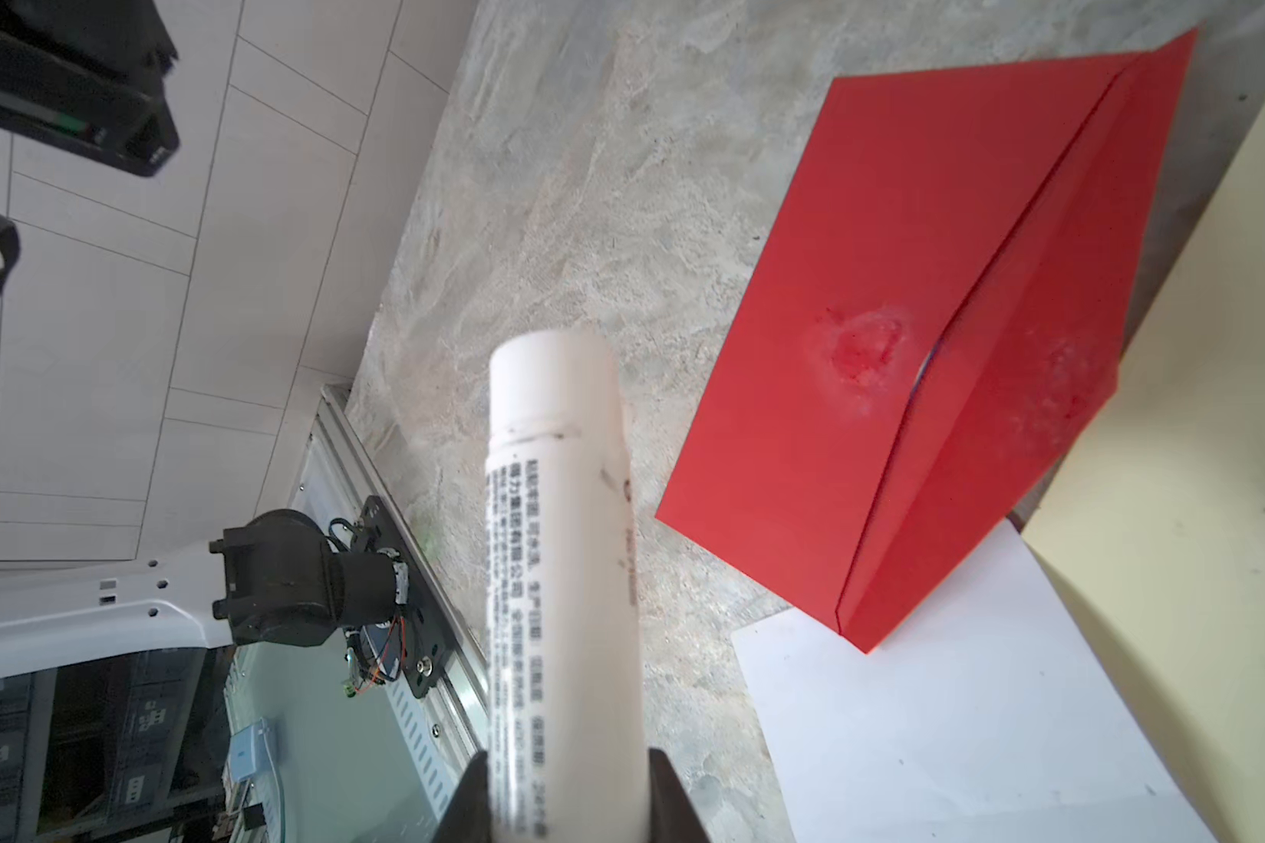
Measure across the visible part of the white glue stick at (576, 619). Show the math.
Actual size: about 2.3 cm
Opposite edges: (489, 622), (638, 618)
Apparent size = sqrt((638 - 489)^2 + (622 - 618)^2) = 149 px
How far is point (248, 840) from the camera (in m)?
0.704
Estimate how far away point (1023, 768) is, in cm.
17.6
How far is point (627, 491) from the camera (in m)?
0.086
